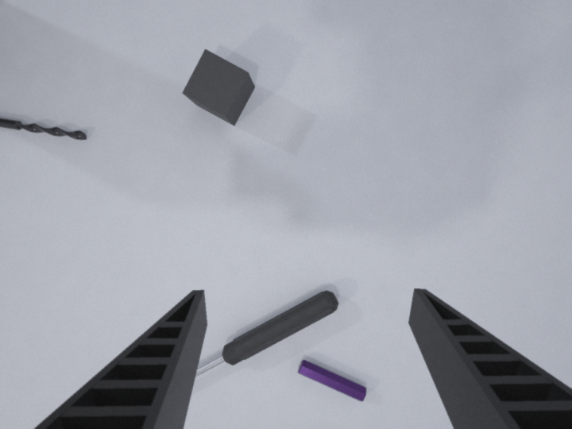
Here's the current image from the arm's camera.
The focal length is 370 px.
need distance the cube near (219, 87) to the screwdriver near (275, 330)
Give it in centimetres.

14.1 centimetres

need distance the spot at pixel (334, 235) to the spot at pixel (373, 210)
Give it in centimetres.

2.8 centimetres

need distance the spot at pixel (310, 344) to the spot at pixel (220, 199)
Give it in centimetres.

10.6 centimetres

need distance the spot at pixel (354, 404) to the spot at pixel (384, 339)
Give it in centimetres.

4.5 centimetres

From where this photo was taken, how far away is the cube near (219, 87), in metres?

0.203 metres

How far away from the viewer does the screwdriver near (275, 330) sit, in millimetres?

219 millimetres

